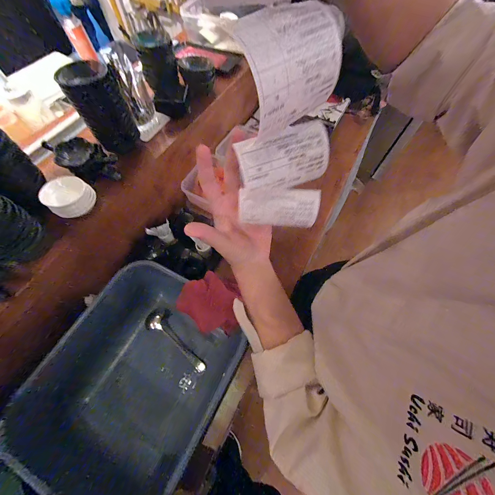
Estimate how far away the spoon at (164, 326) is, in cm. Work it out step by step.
Edges: (147, 316), (206, 367)
Actual span across the view ≈ 18.6 cm
Span in pixels = sqrt((206 - 147)^2 + (367 - 316)^2) = 78 px
Focal length ≈ 220 px
Depth = focal length * actual span / span in pixels = 220 * 18.6 / 78 = 52.5 cm
